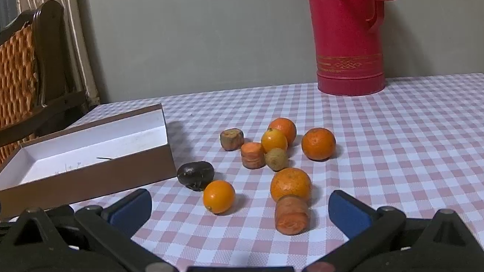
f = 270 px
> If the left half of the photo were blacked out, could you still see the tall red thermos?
yes
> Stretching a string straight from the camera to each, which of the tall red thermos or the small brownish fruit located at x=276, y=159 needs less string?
the small brownish fruit
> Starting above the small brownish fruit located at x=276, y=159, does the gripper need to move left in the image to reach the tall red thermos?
no
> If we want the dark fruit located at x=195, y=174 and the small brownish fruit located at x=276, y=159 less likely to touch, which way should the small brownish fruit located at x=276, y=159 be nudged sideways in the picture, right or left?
right
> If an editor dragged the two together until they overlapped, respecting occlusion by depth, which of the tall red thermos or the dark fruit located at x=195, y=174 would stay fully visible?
the dark fruit
